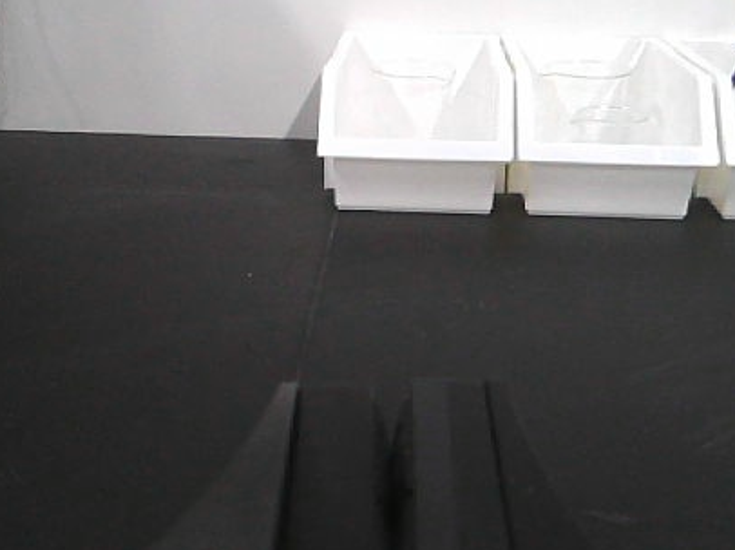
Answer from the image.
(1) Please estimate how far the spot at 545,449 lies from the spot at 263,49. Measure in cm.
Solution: 56.3
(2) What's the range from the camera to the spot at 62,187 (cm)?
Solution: 75.8
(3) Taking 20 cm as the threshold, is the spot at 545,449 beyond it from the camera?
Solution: Yes.
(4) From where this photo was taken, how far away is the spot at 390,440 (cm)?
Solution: 10.7
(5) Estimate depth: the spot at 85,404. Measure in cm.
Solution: 46.4
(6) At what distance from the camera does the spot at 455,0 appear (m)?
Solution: 0.841
